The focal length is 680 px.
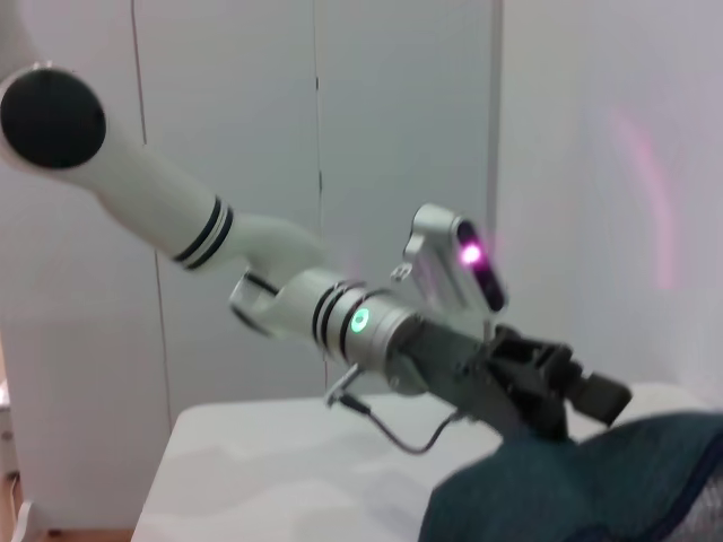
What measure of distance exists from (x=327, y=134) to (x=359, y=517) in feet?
3.34

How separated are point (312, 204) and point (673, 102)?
85.1cm

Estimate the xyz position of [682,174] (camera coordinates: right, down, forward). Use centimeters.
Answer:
(35.2, -11.2, 77.6)

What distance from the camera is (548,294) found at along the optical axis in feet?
3.86

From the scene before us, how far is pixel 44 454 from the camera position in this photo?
1.69m

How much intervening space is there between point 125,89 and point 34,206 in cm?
33.3

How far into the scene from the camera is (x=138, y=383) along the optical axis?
1.63 meters

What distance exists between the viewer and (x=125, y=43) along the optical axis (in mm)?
1417

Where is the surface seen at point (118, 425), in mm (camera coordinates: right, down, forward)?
(-606, 366, 1664)

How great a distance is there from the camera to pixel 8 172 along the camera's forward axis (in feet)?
4.87

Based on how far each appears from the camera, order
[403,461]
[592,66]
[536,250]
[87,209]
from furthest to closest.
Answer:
[87,209] → [536,250] → [592,66] → [403,461]

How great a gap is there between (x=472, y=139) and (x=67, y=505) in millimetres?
1338

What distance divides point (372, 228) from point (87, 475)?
0.95 metres

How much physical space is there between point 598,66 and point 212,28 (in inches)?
31.92

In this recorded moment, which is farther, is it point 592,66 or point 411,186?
point 411,186

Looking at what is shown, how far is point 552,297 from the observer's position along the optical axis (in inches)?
45.67

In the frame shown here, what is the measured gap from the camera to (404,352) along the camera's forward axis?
478 mm

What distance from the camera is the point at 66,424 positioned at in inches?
65.62

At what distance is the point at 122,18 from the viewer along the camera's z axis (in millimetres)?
1404

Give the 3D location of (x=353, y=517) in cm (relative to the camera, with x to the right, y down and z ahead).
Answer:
(-1.3, 20.1, 56.6)

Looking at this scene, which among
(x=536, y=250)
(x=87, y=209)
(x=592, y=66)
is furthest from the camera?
(x=87, y=209)

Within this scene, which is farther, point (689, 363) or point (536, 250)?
point (536, 250)

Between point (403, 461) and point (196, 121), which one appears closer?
point (403, 461)
